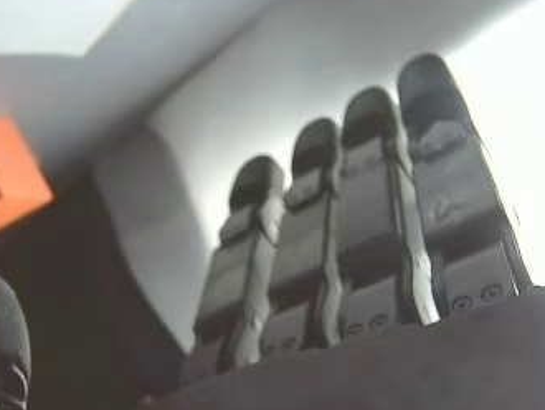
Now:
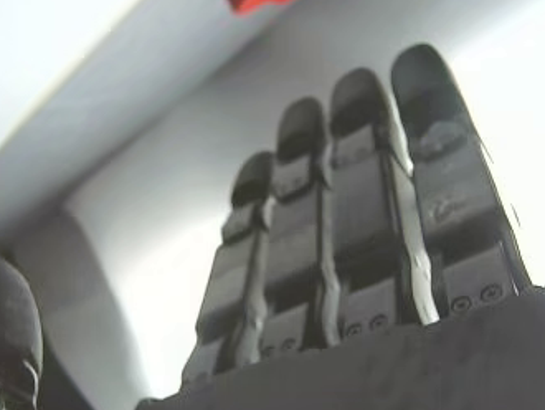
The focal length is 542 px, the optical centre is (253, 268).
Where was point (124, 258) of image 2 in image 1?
[209, 175]
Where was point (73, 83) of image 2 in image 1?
out of view
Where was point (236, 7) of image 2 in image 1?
out of view
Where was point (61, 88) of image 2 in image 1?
out of view
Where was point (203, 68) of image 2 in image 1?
out of view
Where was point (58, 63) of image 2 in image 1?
out of view
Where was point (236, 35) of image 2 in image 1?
out of view
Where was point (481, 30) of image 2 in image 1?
out of view
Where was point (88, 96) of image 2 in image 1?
out of view
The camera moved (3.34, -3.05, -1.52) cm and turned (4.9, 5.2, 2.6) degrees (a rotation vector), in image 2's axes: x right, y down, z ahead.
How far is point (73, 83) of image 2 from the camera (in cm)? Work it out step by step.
Same point in image 1: out of view, so can't triangulate
Estimated depth ≈ 30.4 cm
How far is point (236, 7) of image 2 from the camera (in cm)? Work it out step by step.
Same point in image 1: out of view, so can't triangulate
Estimated depth ≈ 30.2 cm
